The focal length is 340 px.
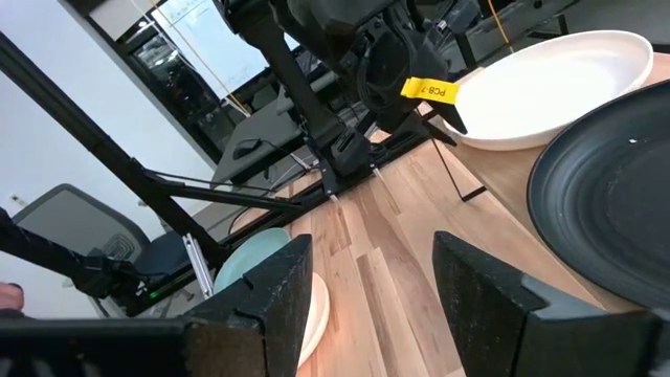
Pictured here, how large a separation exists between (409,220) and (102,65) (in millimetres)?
3488

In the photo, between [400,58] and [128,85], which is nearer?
[400,58]

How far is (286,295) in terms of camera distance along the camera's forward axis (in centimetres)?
7.2

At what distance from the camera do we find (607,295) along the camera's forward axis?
185 millimetres

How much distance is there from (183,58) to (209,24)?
1.249 feet

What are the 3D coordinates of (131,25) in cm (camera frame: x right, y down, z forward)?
(-194.4, -150.5, 310.2)

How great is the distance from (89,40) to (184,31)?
86.8 cm

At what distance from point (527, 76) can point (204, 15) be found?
307.5 cm

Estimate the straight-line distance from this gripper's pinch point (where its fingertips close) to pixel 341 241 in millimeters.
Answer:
509

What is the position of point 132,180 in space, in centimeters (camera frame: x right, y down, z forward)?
(-41.4, -1.6, 66.6)

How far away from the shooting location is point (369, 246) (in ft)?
1.846

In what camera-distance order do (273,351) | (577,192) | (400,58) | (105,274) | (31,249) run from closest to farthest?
(273,351) < (577,192) < (400,58) < (31,249) < (105,274)

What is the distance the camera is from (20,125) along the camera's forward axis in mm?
2384

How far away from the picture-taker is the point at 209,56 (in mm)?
2949

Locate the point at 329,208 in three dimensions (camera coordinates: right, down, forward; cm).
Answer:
(-2.7, 4.2, 71.9)

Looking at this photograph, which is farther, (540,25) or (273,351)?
(540,25)

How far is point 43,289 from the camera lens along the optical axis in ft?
8.421

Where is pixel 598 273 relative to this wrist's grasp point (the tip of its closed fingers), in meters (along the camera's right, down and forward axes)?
(0.126, 0.027, 0.071)

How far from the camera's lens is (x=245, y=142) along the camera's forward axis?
3.713ft

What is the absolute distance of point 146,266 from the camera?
6.181 feet

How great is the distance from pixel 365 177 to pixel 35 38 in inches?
134.94

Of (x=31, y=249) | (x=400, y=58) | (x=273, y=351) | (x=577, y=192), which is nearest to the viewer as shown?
(x=273, y=351)

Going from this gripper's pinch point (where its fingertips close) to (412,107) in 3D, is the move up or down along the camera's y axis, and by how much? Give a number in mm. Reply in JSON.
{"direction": "up", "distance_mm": 93}

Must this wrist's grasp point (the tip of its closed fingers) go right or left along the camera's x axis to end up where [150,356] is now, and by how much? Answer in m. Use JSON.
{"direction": "left", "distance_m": 0.031}

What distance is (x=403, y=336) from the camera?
406 millimetres

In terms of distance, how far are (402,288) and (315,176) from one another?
462 millimetres

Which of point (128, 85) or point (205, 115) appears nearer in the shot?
point (128, 85)
